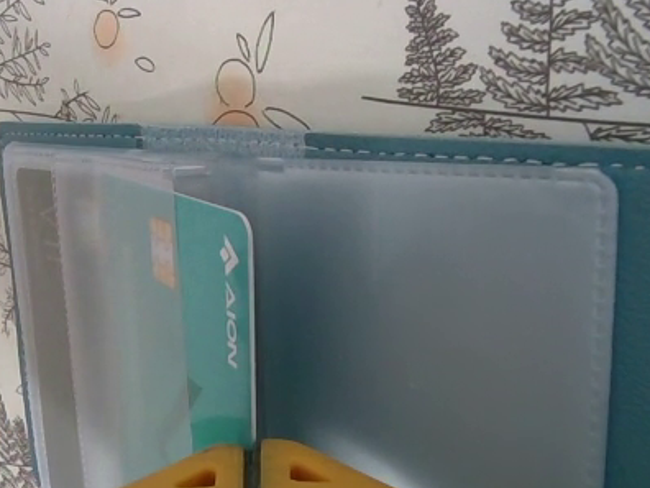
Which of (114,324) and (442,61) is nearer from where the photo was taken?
(442,61)

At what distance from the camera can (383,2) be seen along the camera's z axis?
0.318ft

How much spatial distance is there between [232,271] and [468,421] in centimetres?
3.9

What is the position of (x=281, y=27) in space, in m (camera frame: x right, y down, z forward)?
(-0.007, -0.036, 0.108)

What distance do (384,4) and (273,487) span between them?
69 millimetres

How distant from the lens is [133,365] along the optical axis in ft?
0.411

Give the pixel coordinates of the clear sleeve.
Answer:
(429, 342)

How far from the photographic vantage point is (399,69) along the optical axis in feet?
0.320

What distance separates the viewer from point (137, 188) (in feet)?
0.373

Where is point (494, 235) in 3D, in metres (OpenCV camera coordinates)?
(0.021, -0.001, 0.086)

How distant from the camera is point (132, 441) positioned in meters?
0.131

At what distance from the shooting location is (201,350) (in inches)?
4.12

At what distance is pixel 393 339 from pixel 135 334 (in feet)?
0.176

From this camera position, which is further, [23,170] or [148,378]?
[23,170]

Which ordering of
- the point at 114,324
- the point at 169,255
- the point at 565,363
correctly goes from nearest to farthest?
the point at 565,363 → the point at 169,255 → the point at 114,324

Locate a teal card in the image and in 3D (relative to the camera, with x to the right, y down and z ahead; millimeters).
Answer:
[207, 326], at (-19, 13, 102)

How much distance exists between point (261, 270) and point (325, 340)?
0.054 ft

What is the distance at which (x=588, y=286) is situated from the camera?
3.15 inches

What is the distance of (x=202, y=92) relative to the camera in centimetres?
12.1
